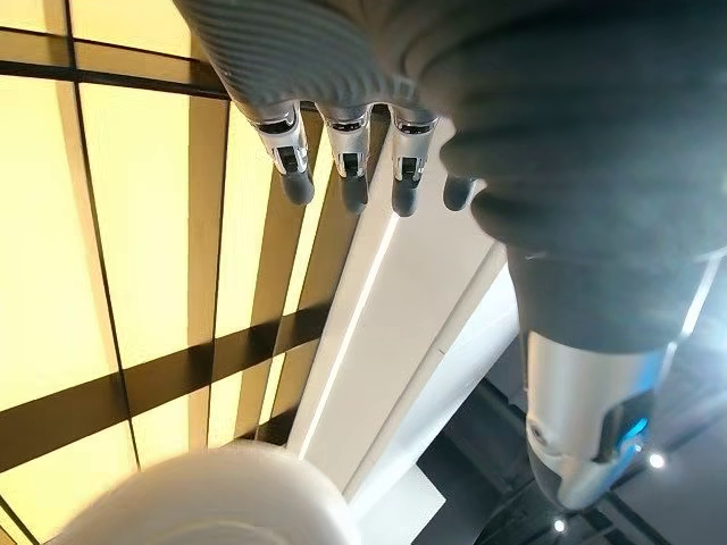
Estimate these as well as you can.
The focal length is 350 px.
[INFO] the surface at x=174, y=516 behind the surface at x=301, y=24 (depth): 0.107 m
[INFO] the surface at x=535, y=420 behind the surface at x=641, y=86 (depth): 0.046 m
[INFO] the surface at x=257, y=469 behind the surface at x=130, y=520 (depth): 0.032 m
[INFO] the surface at x=258, y=510 depth (from camera): 0.186 m
